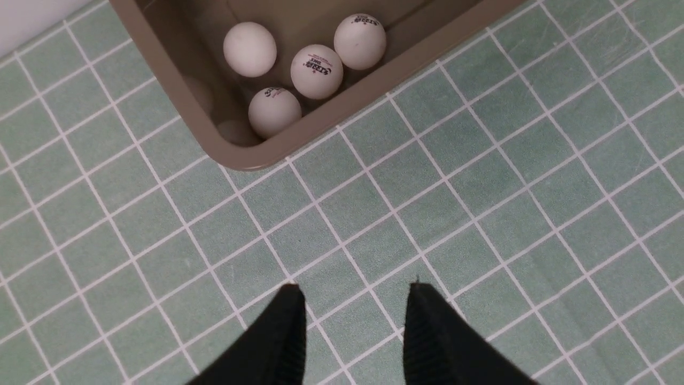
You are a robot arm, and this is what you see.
To drag the table tennis ball at (x=359, y=33) away from the white ball at (x=250, y=51), should I pull it rightward in the picture? yes
If the photo were rotated 180 degrees, which side of the white ball at (x=250, y=51) would the table tennis ball at (x=359, y=33) be on, right or left? left
If each half of the frame held a separate inventory, which half's inventory, right or left, would be missing the box at (x=177, y=28)? right
